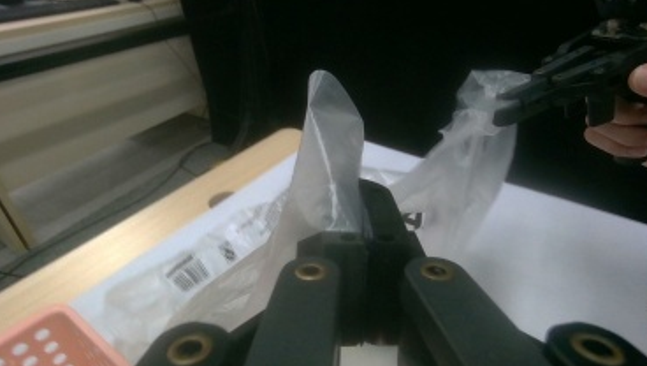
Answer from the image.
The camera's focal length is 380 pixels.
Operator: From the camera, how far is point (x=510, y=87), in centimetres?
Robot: 29.3
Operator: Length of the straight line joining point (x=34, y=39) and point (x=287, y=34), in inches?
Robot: 32.0
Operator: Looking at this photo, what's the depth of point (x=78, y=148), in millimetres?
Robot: 1444
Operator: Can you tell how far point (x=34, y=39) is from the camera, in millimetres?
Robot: 1187
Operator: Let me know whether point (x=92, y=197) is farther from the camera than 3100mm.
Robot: no
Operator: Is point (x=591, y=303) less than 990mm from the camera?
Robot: yes
